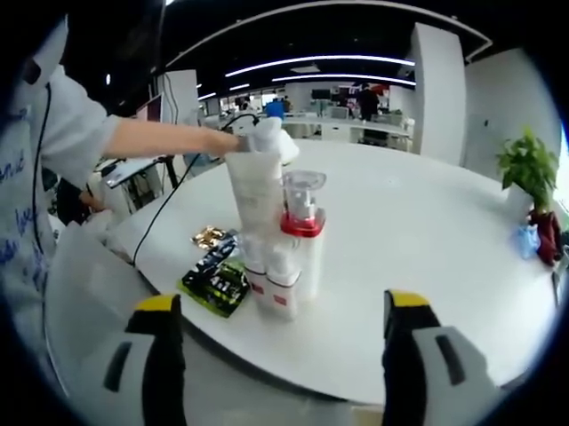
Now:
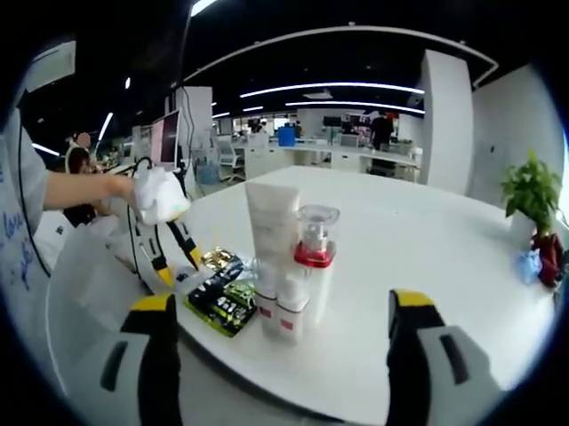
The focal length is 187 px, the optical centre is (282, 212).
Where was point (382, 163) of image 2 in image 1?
[374, 134]
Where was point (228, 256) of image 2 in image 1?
[219, 234]
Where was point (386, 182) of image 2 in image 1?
[378, 152]
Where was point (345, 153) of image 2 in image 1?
[335, 125]
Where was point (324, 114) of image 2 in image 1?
[313, 88]
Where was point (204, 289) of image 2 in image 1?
[197, 270]
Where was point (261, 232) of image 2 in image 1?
[245, 203]
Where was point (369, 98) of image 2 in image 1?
[358, 71]
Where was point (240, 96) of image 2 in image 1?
[225, 75]
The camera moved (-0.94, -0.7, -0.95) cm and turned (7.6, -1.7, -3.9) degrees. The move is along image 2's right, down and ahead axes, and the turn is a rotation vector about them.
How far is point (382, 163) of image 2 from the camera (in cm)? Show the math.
Same point in image 1: (374, 134)
Lens distortion: too large to triangulate
Estimated depth ≈ 278.5 cm
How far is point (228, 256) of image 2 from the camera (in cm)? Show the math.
Same point in image 1: (219, 234)
Lens distortion: small
Without the rotation = (219, 234) rotated by (-7.6, 1.7, 3.9) degrees = (222, 255)
Disparity in x = 222 - 228 = -6 px, too small to triangulate
Estimated depth ≈ 36.7 cm
